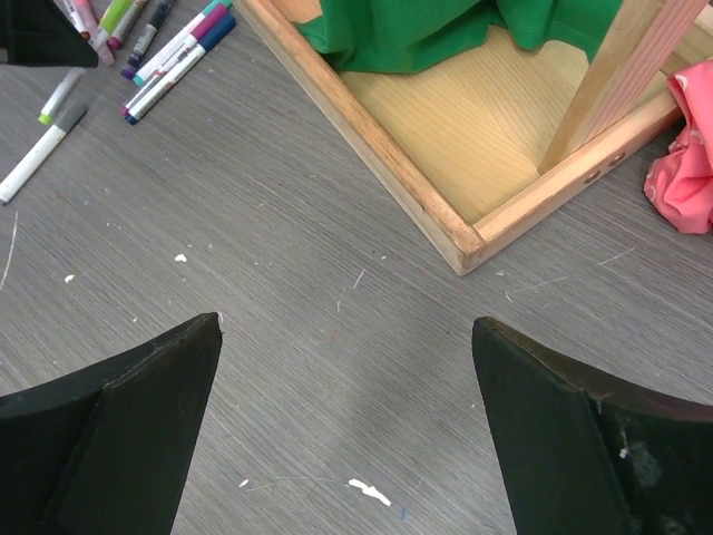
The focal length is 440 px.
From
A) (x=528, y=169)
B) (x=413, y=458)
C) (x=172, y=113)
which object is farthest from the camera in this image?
(x=172, y=113)

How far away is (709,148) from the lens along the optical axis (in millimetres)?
248

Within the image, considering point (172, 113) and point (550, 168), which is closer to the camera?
point (550, 168)

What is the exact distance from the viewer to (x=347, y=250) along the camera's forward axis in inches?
13.54

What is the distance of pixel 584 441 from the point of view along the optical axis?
79mm

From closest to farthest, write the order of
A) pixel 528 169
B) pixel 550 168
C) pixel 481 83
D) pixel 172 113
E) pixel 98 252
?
pixel 550 168
pixel 528 169
pixel 481 83
pixel 98 252
pixel 172 113

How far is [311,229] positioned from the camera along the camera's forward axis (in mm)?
354

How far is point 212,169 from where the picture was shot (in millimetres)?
384

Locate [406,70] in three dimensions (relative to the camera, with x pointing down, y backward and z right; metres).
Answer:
(-0.165, -0.356, 0.045)

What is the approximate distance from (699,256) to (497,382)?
26.9 centimetres

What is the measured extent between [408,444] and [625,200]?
0.236 m

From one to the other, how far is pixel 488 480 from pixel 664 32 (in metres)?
0.269

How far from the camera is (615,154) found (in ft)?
0.929

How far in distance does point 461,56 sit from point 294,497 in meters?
0.369

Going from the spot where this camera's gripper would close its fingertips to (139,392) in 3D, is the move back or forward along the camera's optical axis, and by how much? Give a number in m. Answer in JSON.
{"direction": "back", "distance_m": 0.055}

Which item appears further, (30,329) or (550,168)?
(30,329)

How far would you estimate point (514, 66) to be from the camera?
1.160 ft

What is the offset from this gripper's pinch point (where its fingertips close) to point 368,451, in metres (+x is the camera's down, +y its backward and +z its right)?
(0.107, -0.155, 0.015)

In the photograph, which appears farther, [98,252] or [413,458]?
[98,252]

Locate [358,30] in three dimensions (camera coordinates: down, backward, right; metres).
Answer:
(-0.178, -0.320, 0.006)

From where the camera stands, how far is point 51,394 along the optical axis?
0.265 ft

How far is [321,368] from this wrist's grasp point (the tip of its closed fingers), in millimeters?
184

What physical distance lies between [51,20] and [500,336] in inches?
16.36

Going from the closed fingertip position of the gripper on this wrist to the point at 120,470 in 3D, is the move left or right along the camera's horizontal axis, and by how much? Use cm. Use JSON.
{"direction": "left", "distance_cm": 4.4}

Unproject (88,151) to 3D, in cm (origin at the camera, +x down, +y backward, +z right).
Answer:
(-11.6, -41.2, -24.9)

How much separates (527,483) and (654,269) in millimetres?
267

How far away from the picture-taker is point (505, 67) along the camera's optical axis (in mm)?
355
